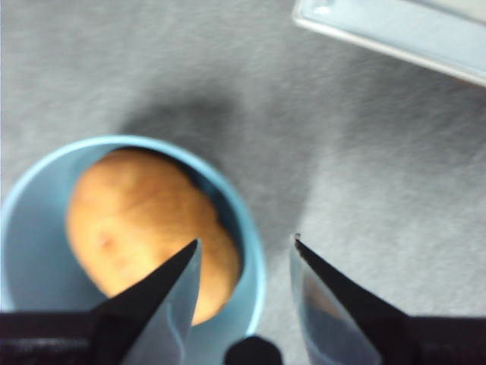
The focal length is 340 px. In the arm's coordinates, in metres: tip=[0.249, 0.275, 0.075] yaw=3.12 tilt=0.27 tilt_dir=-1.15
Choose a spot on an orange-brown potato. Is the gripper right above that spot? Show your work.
Orange-brown potato: pixel (137, 221)
Where the gripper would land: (252, 237)
Offset right in the image ≈ -0.046 m
Offset up in the image ≈ 0.009 m
Image right, in the arm's axes = (cos(yaw), sin(yaw)) = (cos(3.12), sin(3.12)) = (-1.000, 0.022)
Image up, in the arm's axes = (-sin(yaw), cos(yaw)) = (-0.022, -1.000)
Move = offset right · image right + offset up · image up = -0.046 · (-1.000, 0.022) + 0.009 · (-0.022, -1.000) = (0.046, -0.010) m
Goal = tip + move = (0.249, 0.275) + (0.046, -0.010) = (0.295, 0.265) m
Length of the move = √(0.046² + (-0.010)²) = 0.047 m
Lined up (within 0.02 m)? 0.047 ≥ 0.02, so no
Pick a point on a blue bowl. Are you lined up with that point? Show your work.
Blue bowl: pixel (30, 259)
Where the gripper would land: (252, 237)
Offset right in the image ≈ -0.109 m
Offset up in the image ≈ -0.017 m
Image right, in the arm's axes = (cos(yaw), sin(yaw)) = (cos(3.12), sin(3.12)) = (-1.000, 0.022)
Image up, in the arm's axes = (-sin(yaw), cos(yaw)) = (-0.022, -1.000)
Move = offset right · image right + offset up · image up = -0.109 · (-1.000, 0.022) + (-0.017) · (-0.022, -1.000) = (0.109, 0.015) m
Goal = tip + move = (0.249, 0.275) + (0.109, 0.015) = (0.358, 0.290) m
Length of the move = √(0.109² + 0.015²) = 0.110 m
Lined up (within 0.02 m)? 0.110 ≥ 0.02, so no
